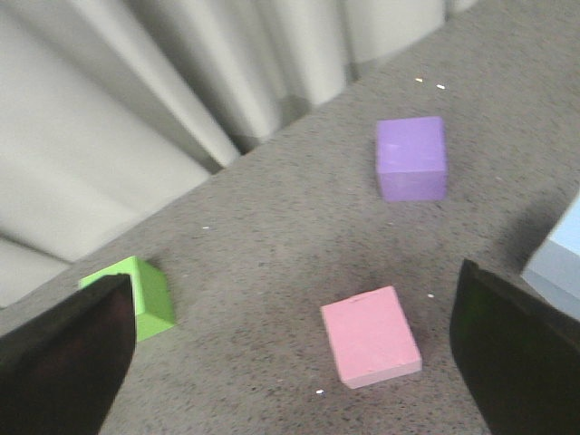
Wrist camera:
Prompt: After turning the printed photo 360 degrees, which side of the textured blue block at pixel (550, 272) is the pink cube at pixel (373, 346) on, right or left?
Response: Left.

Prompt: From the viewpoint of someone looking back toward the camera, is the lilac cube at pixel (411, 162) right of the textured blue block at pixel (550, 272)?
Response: Yes.

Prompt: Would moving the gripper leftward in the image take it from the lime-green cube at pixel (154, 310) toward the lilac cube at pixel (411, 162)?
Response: No.

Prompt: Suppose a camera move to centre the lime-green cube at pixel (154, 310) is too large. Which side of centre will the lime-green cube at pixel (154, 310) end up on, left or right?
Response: Right.

